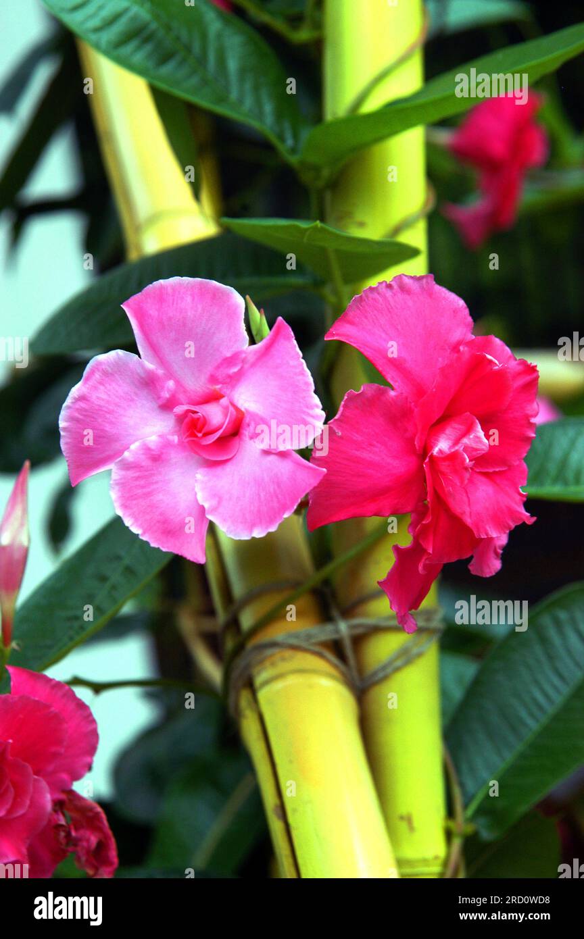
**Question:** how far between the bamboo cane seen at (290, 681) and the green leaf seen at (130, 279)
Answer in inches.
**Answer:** 6.1 in.

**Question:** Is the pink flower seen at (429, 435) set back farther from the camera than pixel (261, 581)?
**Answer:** No.

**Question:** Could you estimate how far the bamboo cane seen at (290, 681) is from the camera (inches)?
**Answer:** 17.6 in.

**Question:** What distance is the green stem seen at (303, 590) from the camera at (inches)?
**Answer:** 18.2 in.

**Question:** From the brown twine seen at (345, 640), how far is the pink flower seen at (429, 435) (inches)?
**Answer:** 4.5 in.

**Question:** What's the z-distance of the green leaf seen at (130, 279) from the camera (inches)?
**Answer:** 19.7 in.

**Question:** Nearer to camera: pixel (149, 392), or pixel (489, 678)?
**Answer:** Pixel (149, 392).

